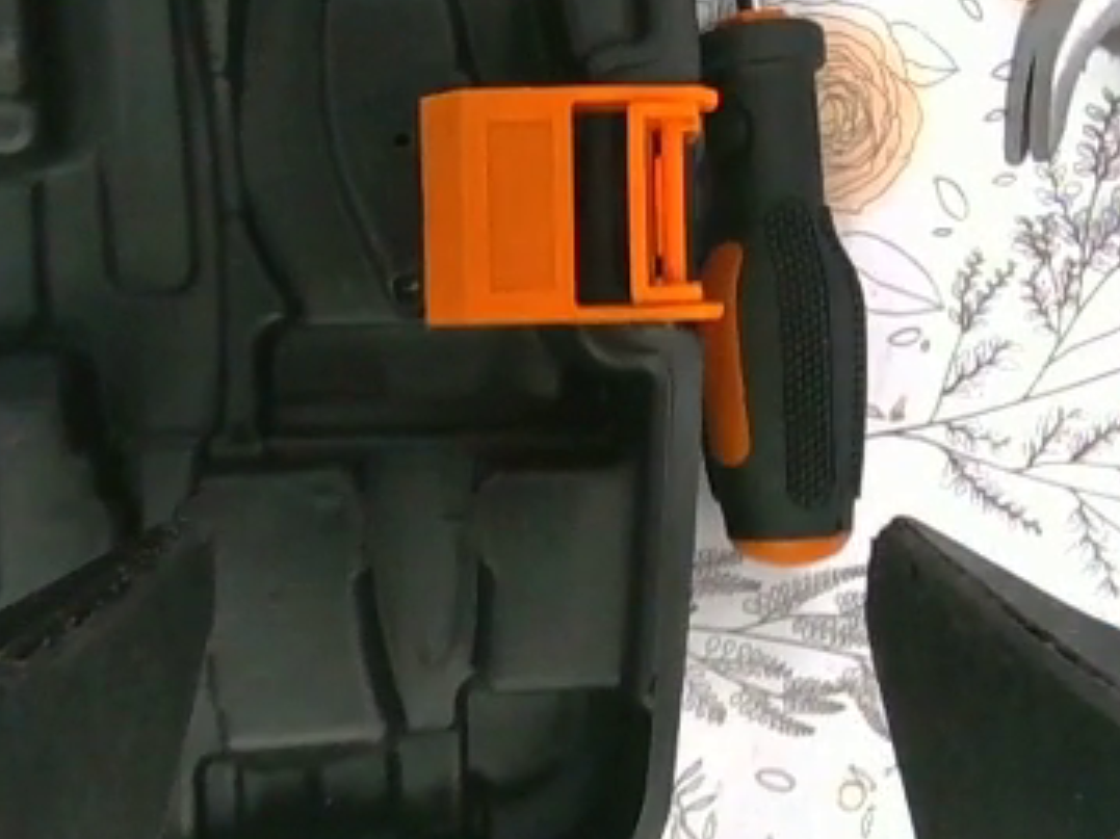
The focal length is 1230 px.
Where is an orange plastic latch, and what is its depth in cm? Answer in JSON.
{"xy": [500, 169], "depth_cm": 18.5}
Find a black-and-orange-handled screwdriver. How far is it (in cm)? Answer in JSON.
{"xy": [784, 350], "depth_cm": 20.7}
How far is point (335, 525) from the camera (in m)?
0.208
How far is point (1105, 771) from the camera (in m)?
0.086
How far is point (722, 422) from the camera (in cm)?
20.9
